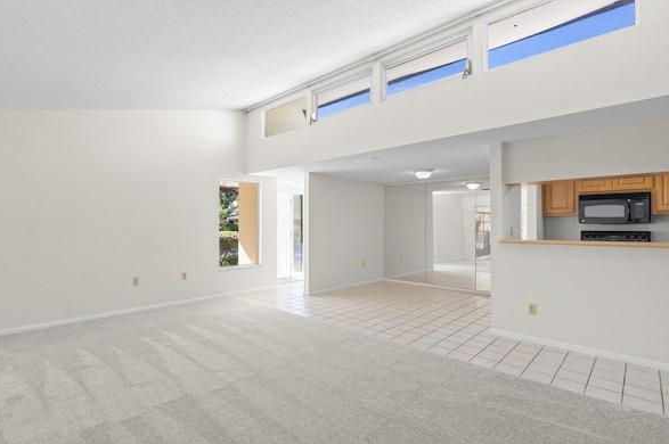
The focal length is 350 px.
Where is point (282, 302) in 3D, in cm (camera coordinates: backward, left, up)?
(-560, 85, -130)

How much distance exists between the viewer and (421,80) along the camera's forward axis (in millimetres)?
3922

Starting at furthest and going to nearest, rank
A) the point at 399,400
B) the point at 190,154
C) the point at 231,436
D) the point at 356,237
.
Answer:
the point at 356,237, the point at 190,154, the point at 399,400, the point at 231,436

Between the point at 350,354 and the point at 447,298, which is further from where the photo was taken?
the point at 447,298

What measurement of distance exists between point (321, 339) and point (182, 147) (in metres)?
3.88

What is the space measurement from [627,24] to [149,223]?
5822 millimetres

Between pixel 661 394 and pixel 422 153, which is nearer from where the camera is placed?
pixel 661 394

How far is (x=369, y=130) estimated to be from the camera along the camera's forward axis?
4.33 meters

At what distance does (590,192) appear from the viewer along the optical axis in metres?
4.73

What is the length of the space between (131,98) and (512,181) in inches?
183

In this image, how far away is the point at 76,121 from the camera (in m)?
4.58

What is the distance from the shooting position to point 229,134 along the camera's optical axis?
623 cm

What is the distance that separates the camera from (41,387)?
2.68 meters

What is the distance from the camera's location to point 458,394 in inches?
100

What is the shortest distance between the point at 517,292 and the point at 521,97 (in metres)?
2.04

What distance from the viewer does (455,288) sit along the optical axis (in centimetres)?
664

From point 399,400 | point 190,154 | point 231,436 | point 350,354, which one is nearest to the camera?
point 231,436

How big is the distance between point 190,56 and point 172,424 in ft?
10.2

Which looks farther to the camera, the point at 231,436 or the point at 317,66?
the point at 317,66

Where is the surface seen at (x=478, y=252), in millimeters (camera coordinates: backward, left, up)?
(-7035, -2903, -612)

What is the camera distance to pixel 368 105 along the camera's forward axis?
4.36 m

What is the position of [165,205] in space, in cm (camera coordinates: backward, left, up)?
(-539, 264, 26)

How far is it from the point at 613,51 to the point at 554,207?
2.86 meters
